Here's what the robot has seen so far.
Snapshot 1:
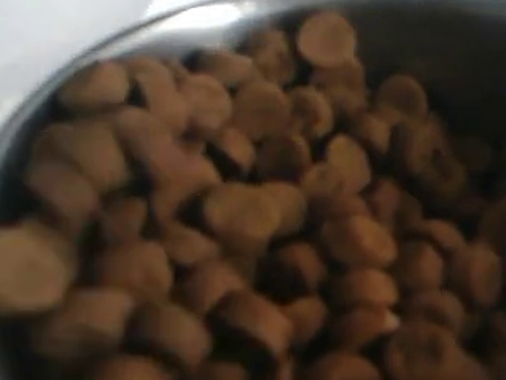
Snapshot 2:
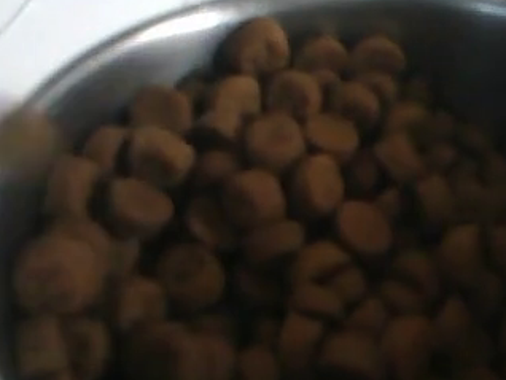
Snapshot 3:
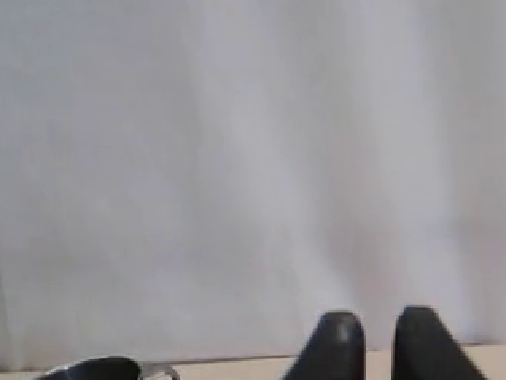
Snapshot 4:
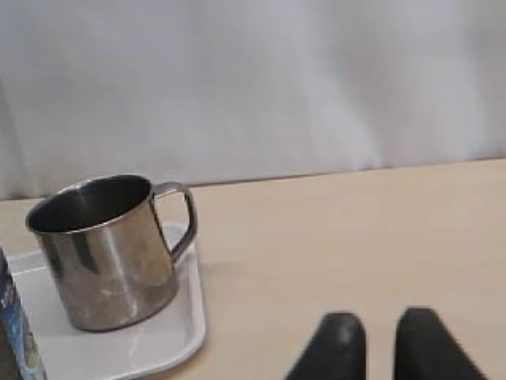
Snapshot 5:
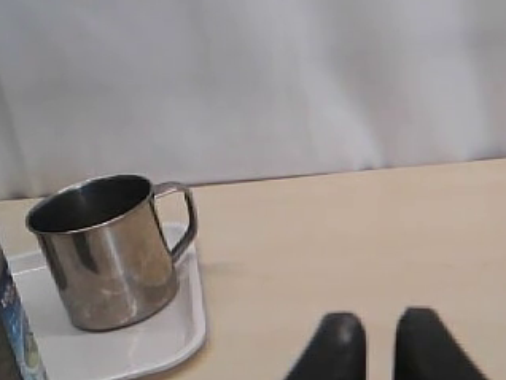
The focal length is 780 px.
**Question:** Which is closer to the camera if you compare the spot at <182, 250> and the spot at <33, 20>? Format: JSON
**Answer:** {"answer": "spot at <182, 250>"}

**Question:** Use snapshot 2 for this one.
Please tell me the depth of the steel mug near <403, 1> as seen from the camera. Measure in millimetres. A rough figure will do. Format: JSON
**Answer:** {"answer_mm": 113}

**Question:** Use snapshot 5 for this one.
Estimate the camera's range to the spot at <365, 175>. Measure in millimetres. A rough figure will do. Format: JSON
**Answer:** {"answer_mm": 765}

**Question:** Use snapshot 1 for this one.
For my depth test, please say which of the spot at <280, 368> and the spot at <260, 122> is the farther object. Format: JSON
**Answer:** {"answer": "spot at <260, 122>"}

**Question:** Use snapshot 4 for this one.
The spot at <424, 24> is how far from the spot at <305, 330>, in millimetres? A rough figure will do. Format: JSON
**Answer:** {"answer_mm": 319}

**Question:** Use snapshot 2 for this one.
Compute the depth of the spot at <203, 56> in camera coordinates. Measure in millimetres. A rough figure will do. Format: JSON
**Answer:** {"answer_mm": 111}

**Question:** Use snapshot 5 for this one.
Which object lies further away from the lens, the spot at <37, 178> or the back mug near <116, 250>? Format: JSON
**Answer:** {"answer": "spot at <37, 178>"}

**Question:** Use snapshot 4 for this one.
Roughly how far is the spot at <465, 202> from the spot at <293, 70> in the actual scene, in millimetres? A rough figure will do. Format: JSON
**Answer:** {"answer_mm": 206}

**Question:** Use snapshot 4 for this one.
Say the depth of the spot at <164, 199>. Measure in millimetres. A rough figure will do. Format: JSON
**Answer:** {"answer_mm": 786}

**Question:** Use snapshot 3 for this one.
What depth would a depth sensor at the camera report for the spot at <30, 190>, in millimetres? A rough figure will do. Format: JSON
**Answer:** {"answer_mm": 791}

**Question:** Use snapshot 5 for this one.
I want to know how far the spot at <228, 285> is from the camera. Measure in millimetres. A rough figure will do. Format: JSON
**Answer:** {"answer_mm": 611}

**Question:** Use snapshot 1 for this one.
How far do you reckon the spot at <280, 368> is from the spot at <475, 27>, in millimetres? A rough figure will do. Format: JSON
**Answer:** {"answer_mm": 59}

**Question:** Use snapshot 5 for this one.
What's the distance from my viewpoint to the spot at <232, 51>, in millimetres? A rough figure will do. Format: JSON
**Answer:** {"answer_mm": 743}

